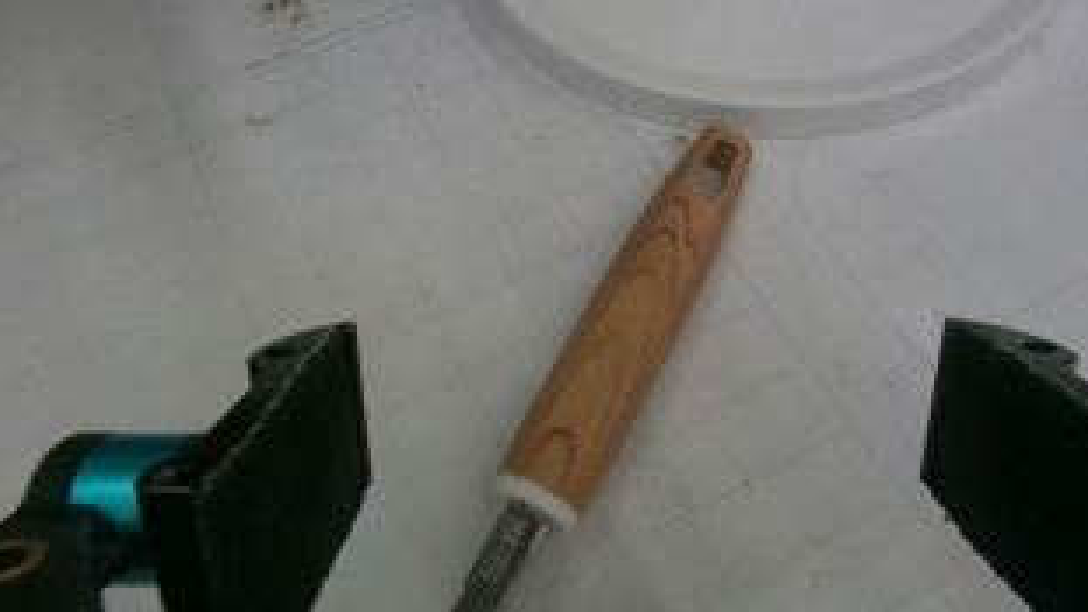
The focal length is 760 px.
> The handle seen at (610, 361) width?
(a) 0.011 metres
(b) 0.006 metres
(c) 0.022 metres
(c) 0.022 metres
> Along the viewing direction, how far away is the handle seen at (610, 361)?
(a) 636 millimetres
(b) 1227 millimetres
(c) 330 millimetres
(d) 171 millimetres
(d) 171 millimetres
